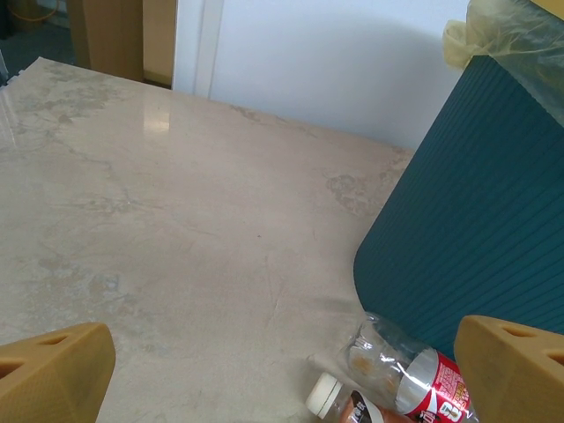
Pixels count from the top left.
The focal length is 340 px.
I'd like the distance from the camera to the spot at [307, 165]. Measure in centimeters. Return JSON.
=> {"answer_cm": 51.3}
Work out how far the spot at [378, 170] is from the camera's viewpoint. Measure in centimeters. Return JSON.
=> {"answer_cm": 55.6}
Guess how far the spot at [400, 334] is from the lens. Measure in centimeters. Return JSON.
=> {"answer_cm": 30.2}
